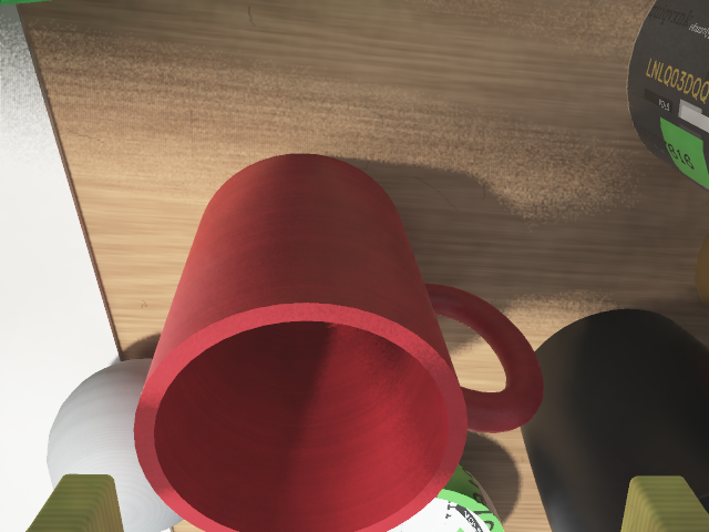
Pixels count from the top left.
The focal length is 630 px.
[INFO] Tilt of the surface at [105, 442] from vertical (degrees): 41°
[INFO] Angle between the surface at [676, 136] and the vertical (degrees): 0°
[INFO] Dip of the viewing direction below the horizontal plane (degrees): 61°
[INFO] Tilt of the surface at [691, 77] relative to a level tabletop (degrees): 90°
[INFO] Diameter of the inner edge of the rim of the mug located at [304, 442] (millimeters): 64mm
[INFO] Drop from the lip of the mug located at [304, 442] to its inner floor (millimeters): 87mm
